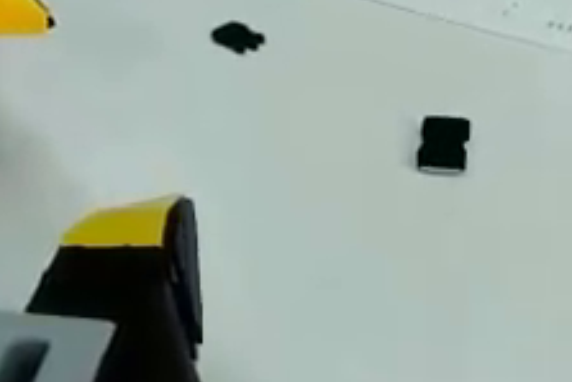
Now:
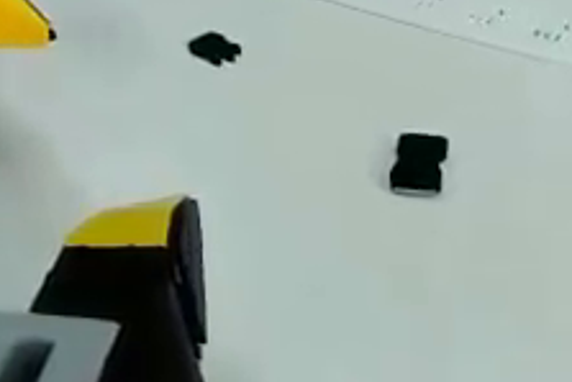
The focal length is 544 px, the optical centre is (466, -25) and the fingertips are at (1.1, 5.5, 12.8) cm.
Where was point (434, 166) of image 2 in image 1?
[459, 147]
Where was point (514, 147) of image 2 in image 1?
[530, 134]
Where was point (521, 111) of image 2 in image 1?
[537, 98]
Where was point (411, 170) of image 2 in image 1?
[436, 151]
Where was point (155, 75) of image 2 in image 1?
[163, 67]
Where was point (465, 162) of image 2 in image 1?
[483, 146]
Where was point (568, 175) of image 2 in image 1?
out of view
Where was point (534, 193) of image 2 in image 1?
[551, 176]
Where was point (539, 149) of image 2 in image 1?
[555, 135]
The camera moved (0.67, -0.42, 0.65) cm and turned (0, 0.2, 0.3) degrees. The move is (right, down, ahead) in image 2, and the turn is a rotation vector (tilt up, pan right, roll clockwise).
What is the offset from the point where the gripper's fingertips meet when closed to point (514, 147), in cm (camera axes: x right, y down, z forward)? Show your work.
Match in image 1: (530, 134)
Lens distortion: small
Without the rotation = (530, 134) rotated by (0, -0.2, -0.3) degrees = (529, 134)
Shift in x = 529 - 514 = 15 px
Pixels from centre = 529 - 466 = 63 px
Depth = (focal length * move right - pixels from centre * move ahead) / shift = (544 * 0.67 - 63 * 0.65) / 15 = (364.48 - 40.95) / 15 = 323.53 / 15 = 21.6 cm
Right of the camera ~ 2.0 cm
Down from the camera ~ 7.1 cm
From the fingertips = (right, down, depth) - fingertips = (2.0, 7.1, 21.6) - (1.1, 5.5, 12.8) = (0.9, 1.6, 8.8) cm
If I closed now, would that point be between the fingertips? no
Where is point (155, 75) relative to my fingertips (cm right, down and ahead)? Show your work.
Match in image 1: (163, 67)
Lens distortion: too large to triangulate
Depth by eye ~ 25.6 cm
Right of the camera ~ -16.8 cm
Down from the camera ~ 5.4 cm
From the fingertips = (right, down, depth) - fingertips = (-16.8, 5.4, 25.6) - (1.1, 5.5, 12.8) = (-17.9, -0.1, 12.8) cm
If I closed now, would that point be between the fingertips? no
